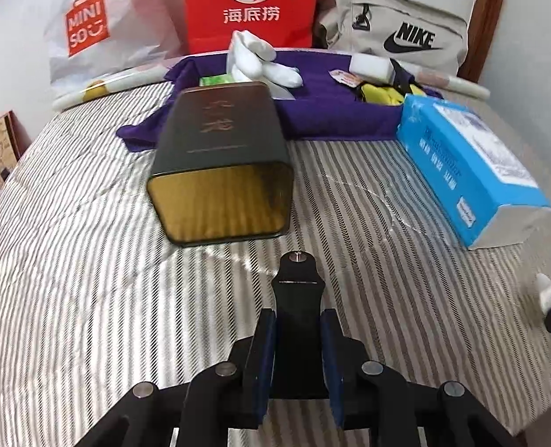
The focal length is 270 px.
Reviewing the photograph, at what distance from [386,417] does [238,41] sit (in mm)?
319

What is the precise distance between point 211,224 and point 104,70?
406mm

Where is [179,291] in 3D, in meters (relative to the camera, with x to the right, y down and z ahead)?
(-0.059, 0.040, 0.155)

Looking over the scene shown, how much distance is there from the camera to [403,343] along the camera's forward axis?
0.134m

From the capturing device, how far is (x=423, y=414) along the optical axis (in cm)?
5.6

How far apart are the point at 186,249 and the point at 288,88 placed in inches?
9.06

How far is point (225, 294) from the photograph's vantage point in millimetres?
155

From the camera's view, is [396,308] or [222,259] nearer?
[396,308]

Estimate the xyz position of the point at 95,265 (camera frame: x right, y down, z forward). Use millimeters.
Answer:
(-131, 27, 164)

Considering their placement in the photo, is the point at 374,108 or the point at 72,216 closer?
the point at 72,216

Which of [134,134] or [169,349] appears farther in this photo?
[134,134]

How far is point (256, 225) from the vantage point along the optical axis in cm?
17.0

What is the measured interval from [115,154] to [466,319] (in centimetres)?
35.2

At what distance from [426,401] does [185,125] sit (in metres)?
0.183

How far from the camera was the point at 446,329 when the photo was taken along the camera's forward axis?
0.455 feet

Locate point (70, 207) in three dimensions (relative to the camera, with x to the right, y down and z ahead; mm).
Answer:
(-193, -20, 202)

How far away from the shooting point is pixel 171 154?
0.139 meters

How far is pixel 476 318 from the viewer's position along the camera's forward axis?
14.2 centimetres

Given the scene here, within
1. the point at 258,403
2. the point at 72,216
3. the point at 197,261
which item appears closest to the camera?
the point at 258,403

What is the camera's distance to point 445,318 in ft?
0.471

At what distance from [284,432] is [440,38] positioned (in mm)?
654

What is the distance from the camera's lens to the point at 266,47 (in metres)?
0.262

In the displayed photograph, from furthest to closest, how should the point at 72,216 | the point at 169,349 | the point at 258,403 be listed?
the point at 72,216 > the point at 169,349 > the point at 258,403
